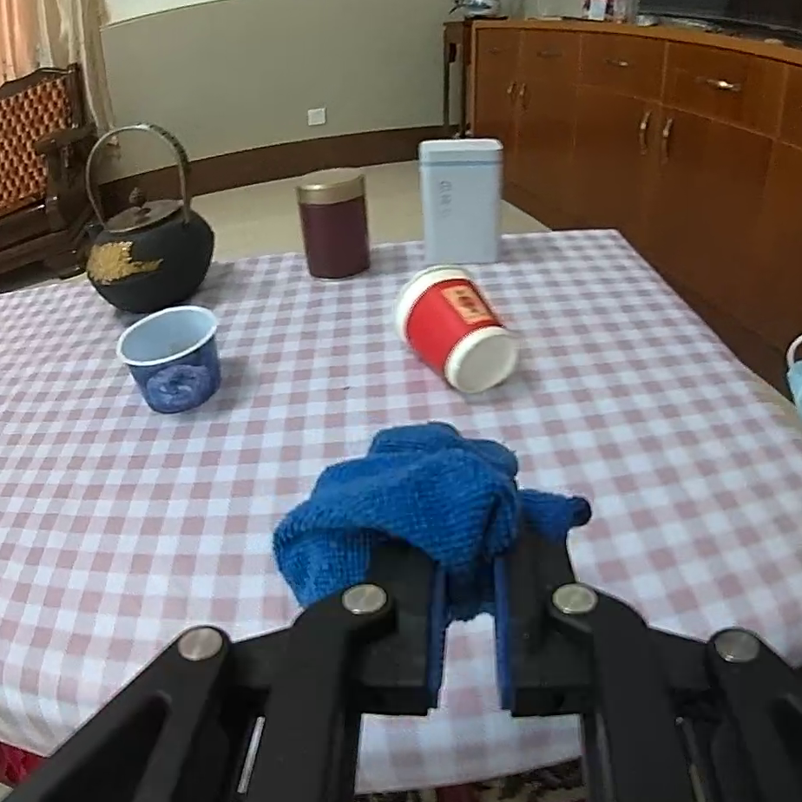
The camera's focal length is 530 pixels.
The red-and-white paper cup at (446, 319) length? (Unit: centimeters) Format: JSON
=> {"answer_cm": 9.8}
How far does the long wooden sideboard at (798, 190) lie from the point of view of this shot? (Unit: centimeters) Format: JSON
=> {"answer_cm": 92.0}
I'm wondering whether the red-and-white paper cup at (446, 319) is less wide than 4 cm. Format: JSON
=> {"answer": false}
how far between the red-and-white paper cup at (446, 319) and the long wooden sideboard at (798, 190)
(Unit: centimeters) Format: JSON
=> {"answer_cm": 96.3}
